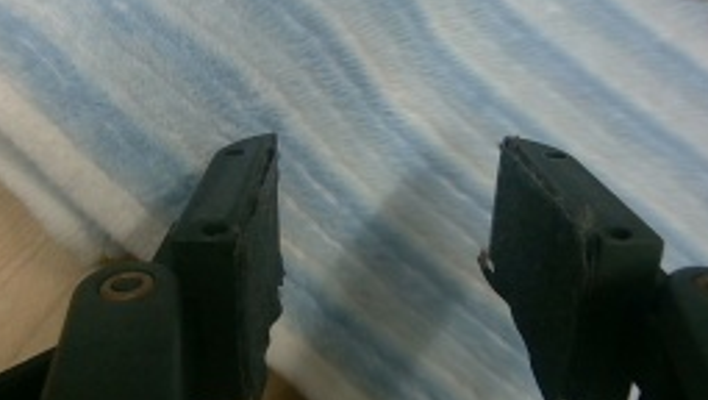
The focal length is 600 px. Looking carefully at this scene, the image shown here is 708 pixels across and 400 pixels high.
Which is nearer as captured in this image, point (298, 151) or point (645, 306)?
point (645, 306)

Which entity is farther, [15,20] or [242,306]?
[15,20]

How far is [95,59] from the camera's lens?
12.3 centimetres

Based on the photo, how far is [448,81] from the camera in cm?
13.2

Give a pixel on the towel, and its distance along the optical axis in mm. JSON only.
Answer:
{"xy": [412, 12], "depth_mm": 135}

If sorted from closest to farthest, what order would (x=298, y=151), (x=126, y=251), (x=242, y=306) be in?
(x=242, y=306) < (x=126, y=251) < (x=298, y=151)

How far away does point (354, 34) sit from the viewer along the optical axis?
0.432 ft

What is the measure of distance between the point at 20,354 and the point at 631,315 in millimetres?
103

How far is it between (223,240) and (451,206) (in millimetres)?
54

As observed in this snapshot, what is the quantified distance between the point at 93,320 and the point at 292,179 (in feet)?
0.195

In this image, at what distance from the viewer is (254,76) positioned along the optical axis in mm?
127

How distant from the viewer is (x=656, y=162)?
12.7 cm

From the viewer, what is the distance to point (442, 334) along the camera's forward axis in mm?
119

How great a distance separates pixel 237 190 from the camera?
83 mm

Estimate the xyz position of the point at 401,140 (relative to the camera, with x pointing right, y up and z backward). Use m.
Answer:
(0.010, 0.013, -0.128)

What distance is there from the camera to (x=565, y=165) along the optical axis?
0.297ft

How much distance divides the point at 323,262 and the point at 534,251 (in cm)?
4.5

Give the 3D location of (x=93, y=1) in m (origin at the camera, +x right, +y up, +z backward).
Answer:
(-0.057, 0.043, -0.125)
